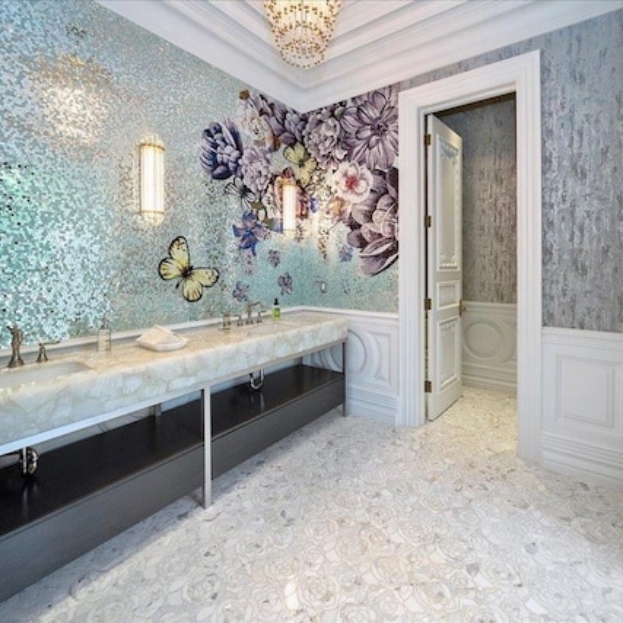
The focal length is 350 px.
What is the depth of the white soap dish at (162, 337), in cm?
188.6
